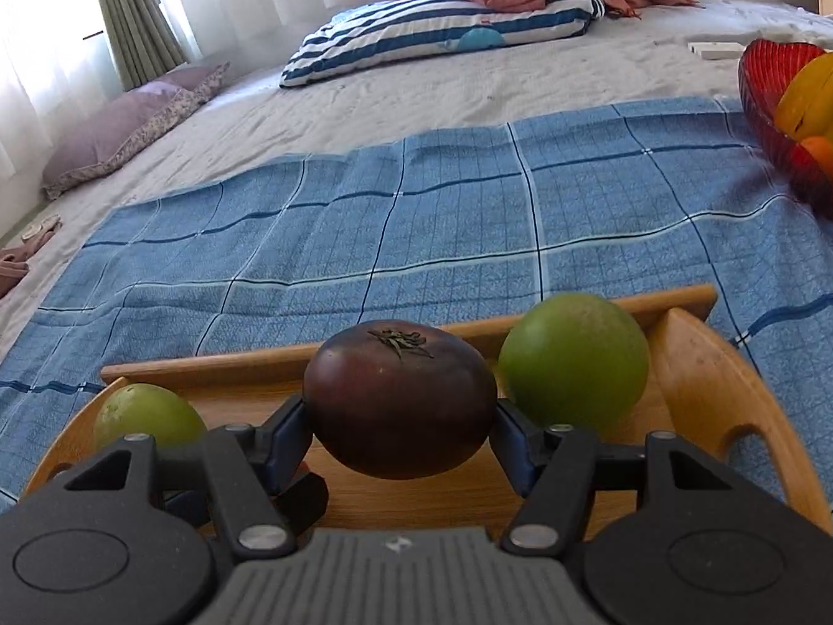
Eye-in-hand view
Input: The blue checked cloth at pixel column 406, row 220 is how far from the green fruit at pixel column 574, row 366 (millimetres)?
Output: 216 millimetres
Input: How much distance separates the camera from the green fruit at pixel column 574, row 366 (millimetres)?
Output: 154 millimetres
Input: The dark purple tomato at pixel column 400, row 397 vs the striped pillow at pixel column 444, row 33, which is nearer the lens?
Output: the dark purple tomato
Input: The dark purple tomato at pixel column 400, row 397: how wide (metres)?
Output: 0.053 metres
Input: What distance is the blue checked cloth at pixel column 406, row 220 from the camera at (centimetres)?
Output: 34.6 centimetres
